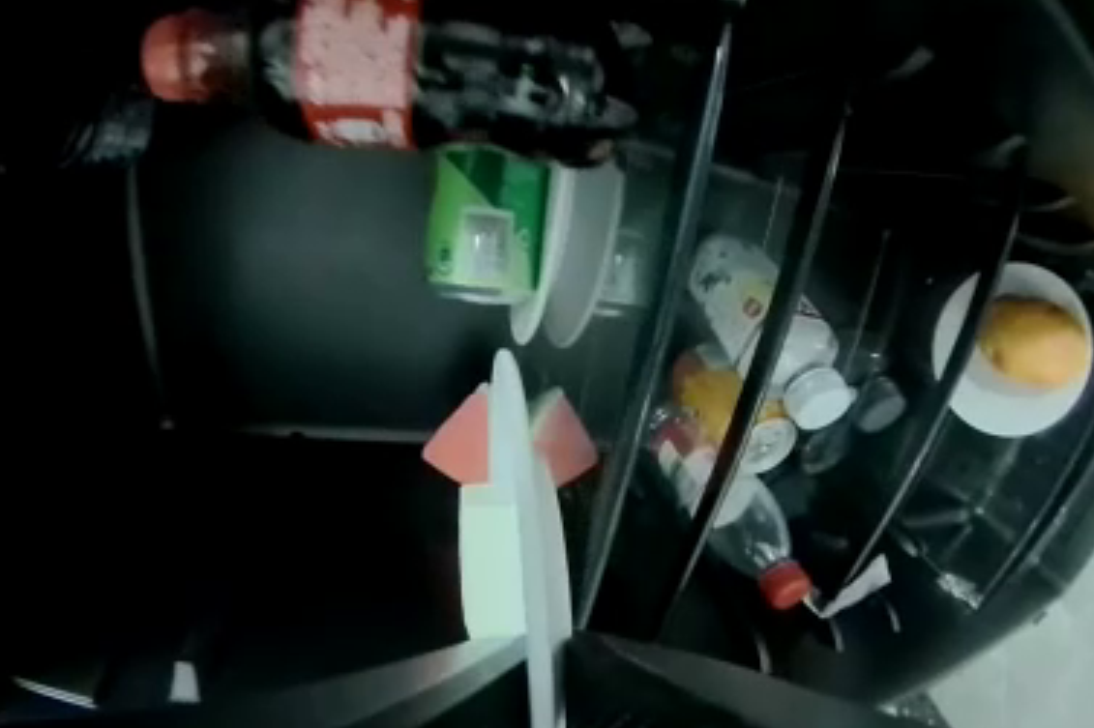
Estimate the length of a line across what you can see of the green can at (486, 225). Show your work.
Actual size ≈ 5.7 cm
Endpoints: (431, 219), (541, 231)
Size in the image = sqrt((541 - 431)^2 + (231 - 219)^2) = 111 px
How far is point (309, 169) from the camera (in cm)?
27.0
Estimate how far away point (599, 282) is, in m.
0.266
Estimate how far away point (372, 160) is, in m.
0.278
